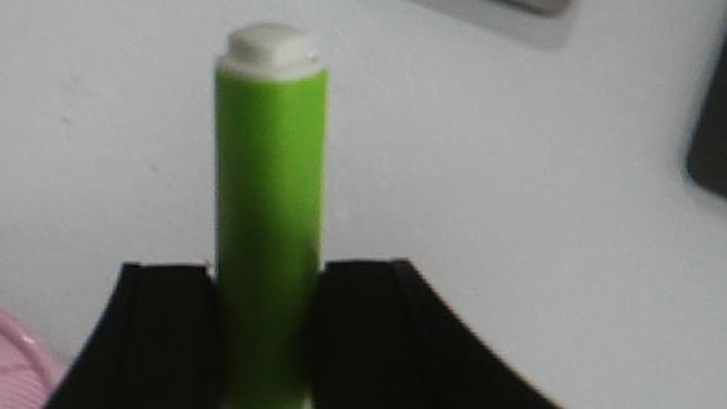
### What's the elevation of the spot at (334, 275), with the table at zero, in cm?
19.8

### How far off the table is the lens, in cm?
30.8

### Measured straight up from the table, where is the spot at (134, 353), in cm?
21.4

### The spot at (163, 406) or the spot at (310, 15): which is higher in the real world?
spot at (163, 406)

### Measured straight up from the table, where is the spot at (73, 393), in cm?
22.0

